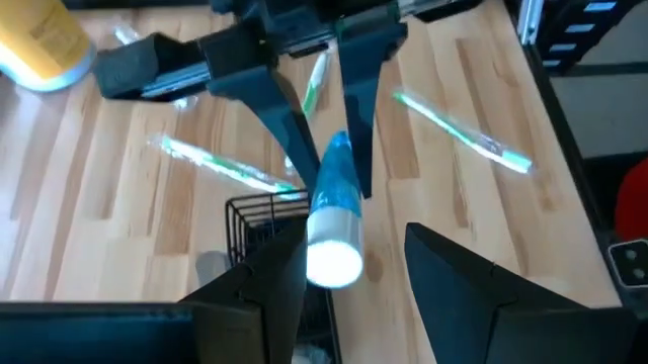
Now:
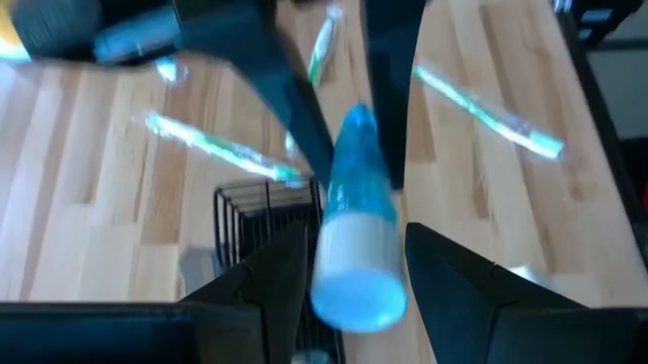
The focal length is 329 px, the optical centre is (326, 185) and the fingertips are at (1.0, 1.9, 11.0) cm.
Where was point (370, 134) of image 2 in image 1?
[346, 152]
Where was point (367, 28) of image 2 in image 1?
[341, 76]
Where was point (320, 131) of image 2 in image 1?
[311, 154]
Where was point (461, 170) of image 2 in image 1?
[442, 184]
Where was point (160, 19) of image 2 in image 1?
[200, 71]
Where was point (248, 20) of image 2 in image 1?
[260, 72]
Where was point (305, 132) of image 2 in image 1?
[299, 155]
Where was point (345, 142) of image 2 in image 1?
[327, 159]
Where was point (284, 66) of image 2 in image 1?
[283, 102]
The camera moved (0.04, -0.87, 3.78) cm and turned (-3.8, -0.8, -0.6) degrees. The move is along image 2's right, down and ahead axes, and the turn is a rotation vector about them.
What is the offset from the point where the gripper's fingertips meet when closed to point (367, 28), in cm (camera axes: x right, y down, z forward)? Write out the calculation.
Match in image 1: (341, 76)
Lens distortion: small
Without the rotation = (341, 76) rotated by (3.8, 0.8, 0.6) degrees = (347, 51)
Disparity in y = 51 - 28 = 23 px
Pixels from centre = 51 - 185 = -134 px
Depth = (focal length * move down - pixels from centre * move ahead) / disparity = (329 * (-0.87) - (-134) * 3.78) / 23 = (-286.23 - (-506.52)) / 23 = 220.29 / 23 = 9.6 cm
Right of the camera = (x - centre x) * depth / focal length = (367 - 326) * 9.6 / 329 = 1.2 cm
Down from the camera = (y - centre y) * depth / focal length = (28 - 185) * 9.6 / 329 = -4.6 cm
From the fingertips = (right, down, depth) - fingertips = (1.2, -4.6, 9.6) - (1.0, 1.9, 11.0) = (0.2, -6.5, -1.4) cm
If I closed now, would that point be between the fingertips? no
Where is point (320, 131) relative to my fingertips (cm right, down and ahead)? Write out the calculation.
Match in image 1: (311, 154)
Lens distortion: small
Without the rotation = (311, 154) rotated by (3.8, 0.8, 0.6) degrees = (316, 132)
Disparity in x = 316 - 320 = -4 px, too small to triangulate
Estimated depth ≈ 11.6 cm
Right of the camera = (x - centre x) * depth / focal length = (320 - 326) * 11.6 / 329 = -0.2 cm
Down from the camera = (y - centre y) * depth / focal length = (131 - 185) * 11.6 / 329 = -1.9 cm
From the fingertips = (right, down, depth) - fingertips = (-0.2, -1.9, 11.6) - (1.0, 1.9, 11.0) = (-1.2, -3.8, 0.6) cm
If I closed now, would that point be between the fingertips? no
